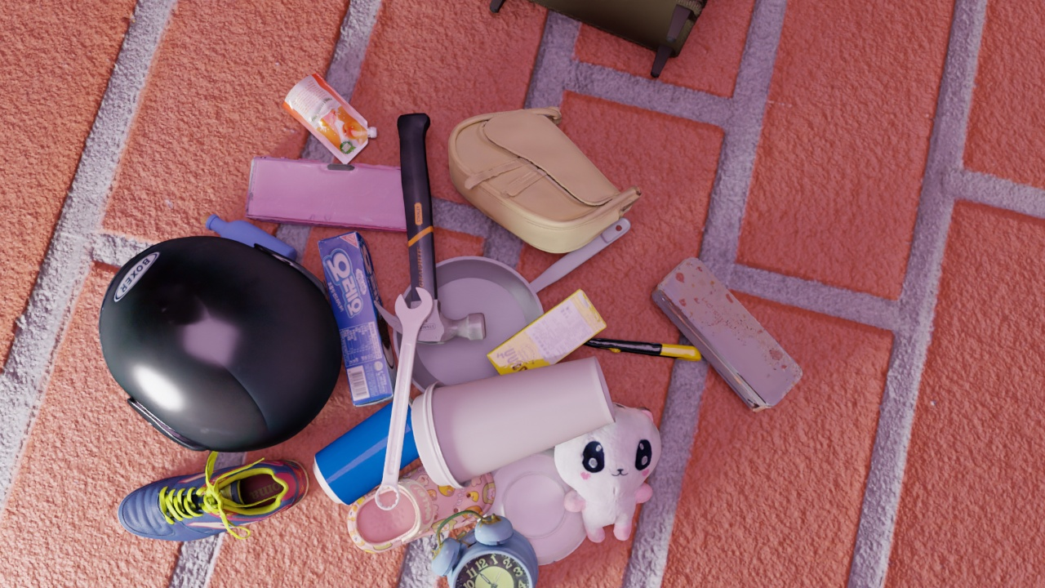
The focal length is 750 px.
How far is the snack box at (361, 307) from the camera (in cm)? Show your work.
Opposite edges: (341, 234), (376, 404)
Physical size ≈ 22.9 cm
Size in the image = √((376 − 341)² + (404 − 234)²) = 174 px
Distance from the camera = focal length × physical size ÷ size in the image = 750 × 22.9 ÷ 174 = 98.7 cm
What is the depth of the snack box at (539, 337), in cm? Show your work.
Opposite edges: (499, 374), (594, 306)
Physical size ≈ 15.0 cm
Size in the image = √((594 − 499)² + (374 − 306)²) = 117 px
Distance from the camera = focal length × physical size ÷ size in the image = 750 × 15.0 ÷ 117 = 96.2 cm
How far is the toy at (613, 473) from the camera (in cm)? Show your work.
Opposite edges: (616, 404), (616, 539)
Physical size ≈ 17.2 cm
Size in the image = 539 − 404 = 135 px
Distance from the camera = focal length × physical size ÷ size in the image = 750 × 17.2 ÷ 135 = 95.6 cm
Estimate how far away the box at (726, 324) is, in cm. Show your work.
Opposite edges: (669, 271), (783, 397)
Physical size ≈ 22.4 cm
Size in the image = √((783 − 669)² + (397 − 271)²) = 170 px
Distance from the camera = focal length × physical size ÷ size in the image = 750 × 22.4 ÷ 170 = 98.8 cm
